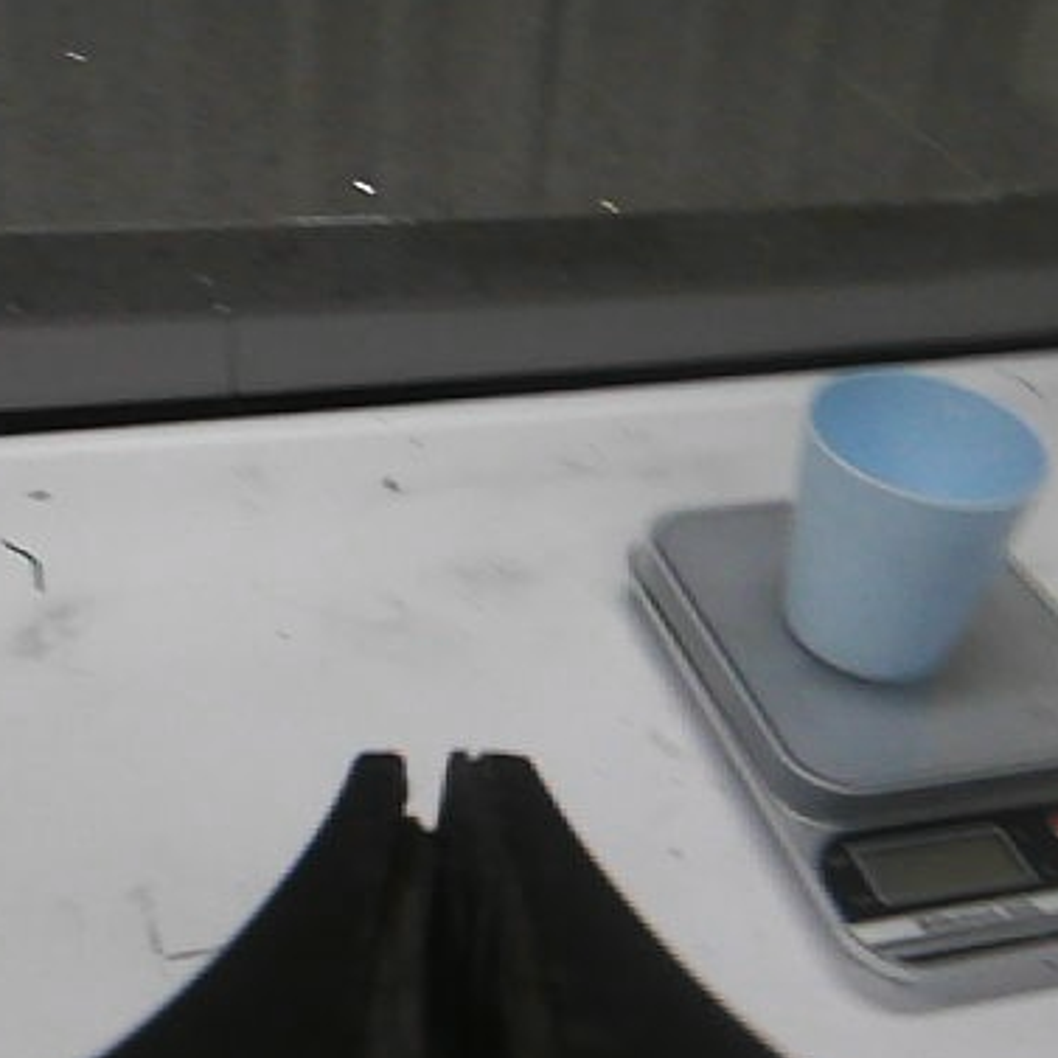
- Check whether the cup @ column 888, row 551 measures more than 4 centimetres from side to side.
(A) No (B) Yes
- (B)
